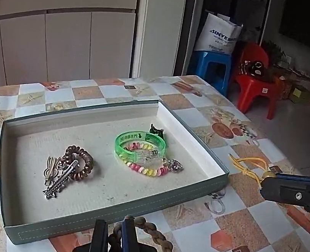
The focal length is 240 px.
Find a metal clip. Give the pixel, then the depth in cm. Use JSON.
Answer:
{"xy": [69, 170], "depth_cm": 28.0}

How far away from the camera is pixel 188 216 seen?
0.281 metres

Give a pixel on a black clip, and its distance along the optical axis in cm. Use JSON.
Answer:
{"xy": [157, 133], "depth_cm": 38.5}

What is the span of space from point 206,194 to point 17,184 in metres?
0.257

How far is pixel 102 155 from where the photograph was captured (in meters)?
0.340

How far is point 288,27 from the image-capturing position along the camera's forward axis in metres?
2.418

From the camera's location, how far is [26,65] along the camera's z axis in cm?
134.4

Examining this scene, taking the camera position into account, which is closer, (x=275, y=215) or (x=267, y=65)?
(x=275, y=215)

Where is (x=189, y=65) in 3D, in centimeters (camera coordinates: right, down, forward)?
(26.8, -46.0, 174.6)

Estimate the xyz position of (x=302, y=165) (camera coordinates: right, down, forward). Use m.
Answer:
(1.127, 0.238, 1.521)

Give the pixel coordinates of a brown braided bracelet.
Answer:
[163,242]

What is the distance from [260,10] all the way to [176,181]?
2316 mm

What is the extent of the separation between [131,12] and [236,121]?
121.9 cm

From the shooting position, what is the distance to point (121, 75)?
167.7 cm

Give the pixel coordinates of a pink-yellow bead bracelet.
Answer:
(153,172)

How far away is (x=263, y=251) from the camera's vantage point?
0.822ft

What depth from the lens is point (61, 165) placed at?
11.51 inches

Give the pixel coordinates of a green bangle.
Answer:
(139, 146)

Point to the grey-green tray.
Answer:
(109, 220)

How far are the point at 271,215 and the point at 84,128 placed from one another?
33.4cm

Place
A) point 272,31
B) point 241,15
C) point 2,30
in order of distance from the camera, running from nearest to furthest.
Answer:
point 2,30 < point 241,15 < point 272,31

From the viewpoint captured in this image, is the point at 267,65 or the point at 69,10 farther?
the point at 267,65

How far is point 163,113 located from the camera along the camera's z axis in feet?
1.477
